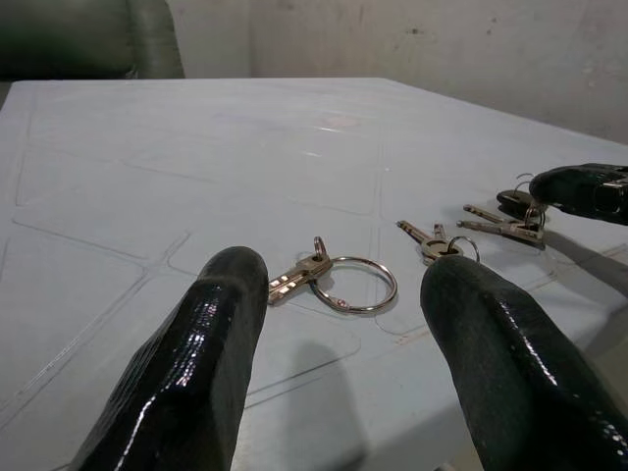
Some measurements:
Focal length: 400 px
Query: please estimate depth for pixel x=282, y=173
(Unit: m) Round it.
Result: 0.34
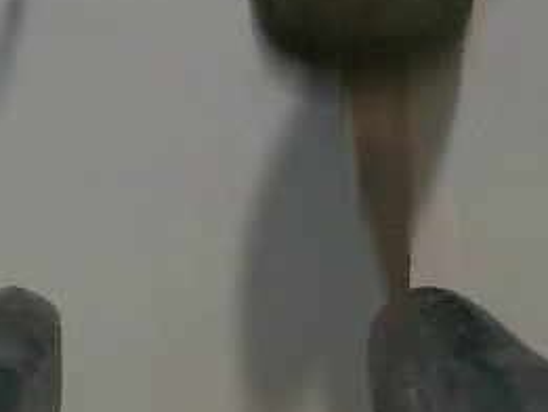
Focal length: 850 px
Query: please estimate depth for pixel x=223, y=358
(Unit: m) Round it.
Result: 0.16
